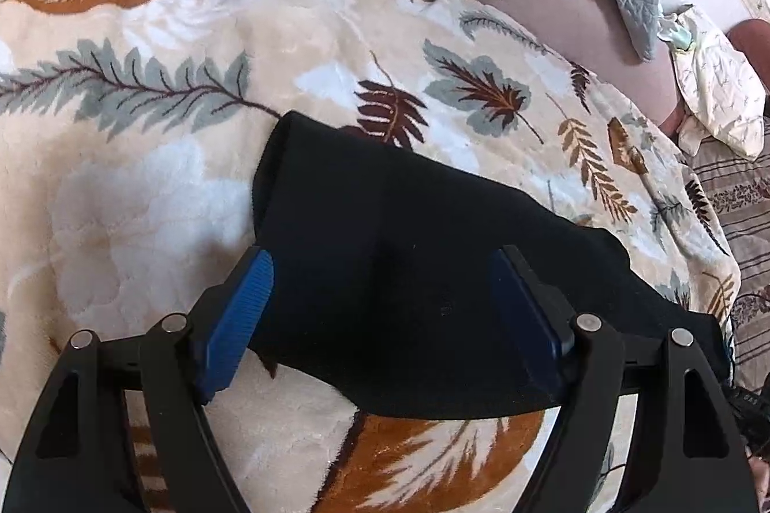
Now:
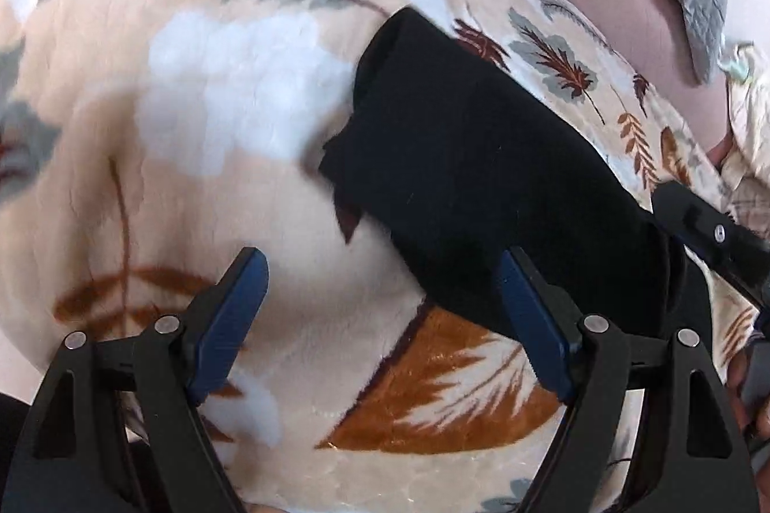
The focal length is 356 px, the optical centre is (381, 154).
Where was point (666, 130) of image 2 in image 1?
[613, 121]
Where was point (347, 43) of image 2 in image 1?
[238, 159]
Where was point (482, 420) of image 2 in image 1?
[442, 489]
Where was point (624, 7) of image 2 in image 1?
[551, 1]
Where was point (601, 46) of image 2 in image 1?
[531, 49]
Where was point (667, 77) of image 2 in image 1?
[607, 60]
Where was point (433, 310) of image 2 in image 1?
[368, 416]
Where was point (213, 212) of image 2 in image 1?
hidden
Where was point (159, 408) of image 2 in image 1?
on the gripper
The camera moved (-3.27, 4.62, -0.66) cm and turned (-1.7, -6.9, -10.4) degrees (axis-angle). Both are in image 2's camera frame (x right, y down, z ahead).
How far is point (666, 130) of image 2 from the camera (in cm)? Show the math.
Match in image 1: (613, 121)
Lens distortion: too large to triangulate
Depth by eye ≈ 44.4 cm
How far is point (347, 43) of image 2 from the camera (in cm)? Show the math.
Match in image 1: (238, 159)
Lens distortion: too large to triangulate
Depth by eye ≈ 18.3 cm
